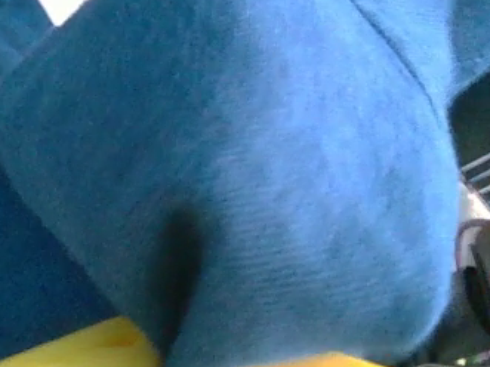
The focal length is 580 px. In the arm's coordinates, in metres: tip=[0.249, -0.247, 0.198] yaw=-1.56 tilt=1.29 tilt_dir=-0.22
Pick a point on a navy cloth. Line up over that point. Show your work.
Navy cloth: pixel (215, 165)
Spot straight below the gripper: (185, 339)
Offset right in the picture: about -0.022 m, after correcting for the viewing angle (in raw pixels, the point is right of the landing spot)
Offset up in the picture: about 0.004 m
Picture right, in the arm's axes = (cos(yaw), sin(yaw)) = (cos(-1.56), sin(-1.56)) = (0.011, -1.000)
Picture up, in the arm's axes = (-sin(yaw), cos(yaw)) = (1.000, 0.011)
Move = offset right * picture right + offset up * picture up = -0.022 * (0.011, -1.000) + 0.004 * (1.000, 0.011) = (0.004, 0.022) m
Goal = tip + move = (0.249, -0.247) + (0.004, 0.022) = (0.253, -0.225) m
Length of the move = sqrt(0.004^2 + 0.022^2) = 0.022 m
Lined up before moving (within 0.02 m)? 0.022 >= 0.02, so no
